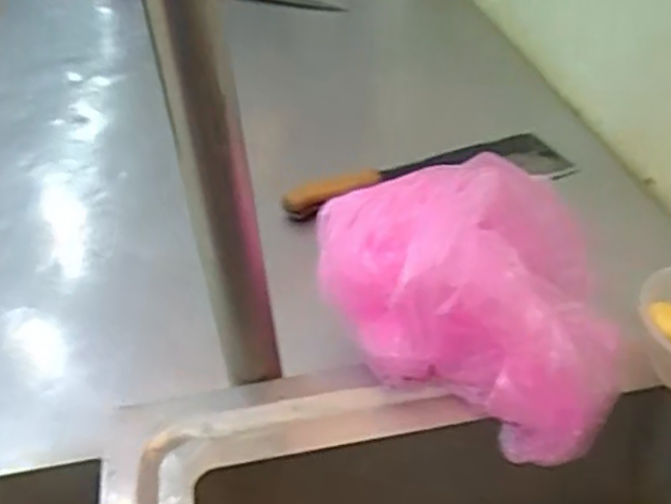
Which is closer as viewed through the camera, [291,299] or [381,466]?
[381,466]

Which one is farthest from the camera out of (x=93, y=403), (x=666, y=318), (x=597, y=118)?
(x=93, y=403)

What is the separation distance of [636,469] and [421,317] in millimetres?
257

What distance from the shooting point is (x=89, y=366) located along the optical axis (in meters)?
1.389

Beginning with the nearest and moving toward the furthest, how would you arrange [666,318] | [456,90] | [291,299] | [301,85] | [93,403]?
1. [666,318]
2. [291,299]
3. [456,90]
4. [93,403]
5. [301,85]

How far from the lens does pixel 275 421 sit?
0.663m

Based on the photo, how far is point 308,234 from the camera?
95.4 cm

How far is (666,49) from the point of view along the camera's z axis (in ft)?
3.204

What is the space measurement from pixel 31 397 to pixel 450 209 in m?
1.027

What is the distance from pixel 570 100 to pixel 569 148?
0.089 meters

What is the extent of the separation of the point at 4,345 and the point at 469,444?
1027mm

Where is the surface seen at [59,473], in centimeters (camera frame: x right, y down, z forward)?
(-23.7, 19.0, 68.4)

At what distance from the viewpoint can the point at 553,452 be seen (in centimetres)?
62.4

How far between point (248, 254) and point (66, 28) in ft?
4.041

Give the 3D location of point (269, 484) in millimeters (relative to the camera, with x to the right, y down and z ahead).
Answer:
(-54, 188, 651)

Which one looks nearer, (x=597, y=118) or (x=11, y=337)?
(x=597, y=118)

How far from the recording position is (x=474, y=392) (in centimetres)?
65.6

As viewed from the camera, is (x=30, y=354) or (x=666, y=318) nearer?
(x=666, y=318)

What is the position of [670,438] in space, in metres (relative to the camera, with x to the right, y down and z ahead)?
(0.278, 0.154, 0.679)

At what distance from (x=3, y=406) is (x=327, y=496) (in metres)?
0.953

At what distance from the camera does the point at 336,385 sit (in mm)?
680

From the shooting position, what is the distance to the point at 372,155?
149.1cm

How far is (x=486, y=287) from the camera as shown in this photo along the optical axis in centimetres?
61.8
